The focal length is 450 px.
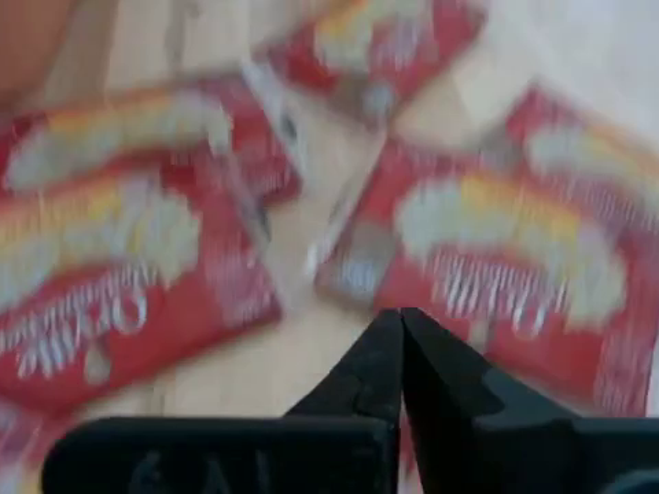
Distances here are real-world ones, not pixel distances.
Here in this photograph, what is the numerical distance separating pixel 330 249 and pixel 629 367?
0.486 feet

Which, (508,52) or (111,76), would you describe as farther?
(508,52)

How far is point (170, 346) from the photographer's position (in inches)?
7.45

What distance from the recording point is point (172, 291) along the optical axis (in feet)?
0.645

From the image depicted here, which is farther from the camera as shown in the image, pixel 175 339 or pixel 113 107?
pixel 113 107

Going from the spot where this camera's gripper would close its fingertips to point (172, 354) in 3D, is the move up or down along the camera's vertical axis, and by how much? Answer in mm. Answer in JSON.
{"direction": "down", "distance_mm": 26}

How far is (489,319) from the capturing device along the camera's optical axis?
0.196 metres

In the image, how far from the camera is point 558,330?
0.635 feet

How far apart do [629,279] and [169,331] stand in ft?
0.706

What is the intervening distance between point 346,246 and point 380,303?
0.033 metres

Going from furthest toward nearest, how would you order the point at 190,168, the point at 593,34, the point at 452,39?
the point at 593,34 > the point at 452,39 > the point at 190,168

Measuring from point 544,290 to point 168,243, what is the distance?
174 millimetres

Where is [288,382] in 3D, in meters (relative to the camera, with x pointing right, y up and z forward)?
(-0.017, -0.059, 0.193)

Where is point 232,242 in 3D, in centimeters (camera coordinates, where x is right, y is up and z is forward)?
(-4.5, 0.2, 20.8)

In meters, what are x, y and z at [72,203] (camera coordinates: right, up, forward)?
(-0.117, 0.020, 0.206)

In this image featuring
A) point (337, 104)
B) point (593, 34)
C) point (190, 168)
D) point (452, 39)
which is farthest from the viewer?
point (593, 34)

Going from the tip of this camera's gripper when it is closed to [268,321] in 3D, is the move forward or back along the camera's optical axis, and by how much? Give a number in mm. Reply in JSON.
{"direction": "forward", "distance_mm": 94}

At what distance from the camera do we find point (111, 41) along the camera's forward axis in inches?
12.16

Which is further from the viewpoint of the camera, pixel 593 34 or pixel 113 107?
pixel 593 34

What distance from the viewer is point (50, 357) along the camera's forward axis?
0.182 metres

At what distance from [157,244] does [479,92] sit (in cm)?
23.4

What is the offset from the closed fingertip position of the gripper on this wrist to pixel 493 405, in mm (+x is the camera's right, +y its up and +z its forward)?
(6, -3, -49)

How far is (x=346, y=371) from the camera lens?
7.1cm

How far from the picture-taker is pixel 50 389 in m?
0.179

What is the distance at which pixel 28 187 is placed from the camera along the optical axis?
0.224 meters

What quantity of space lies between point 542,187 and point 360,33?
0.551 ft

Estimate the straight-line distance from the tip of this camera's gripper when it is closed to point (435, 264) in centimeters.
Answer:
10.6
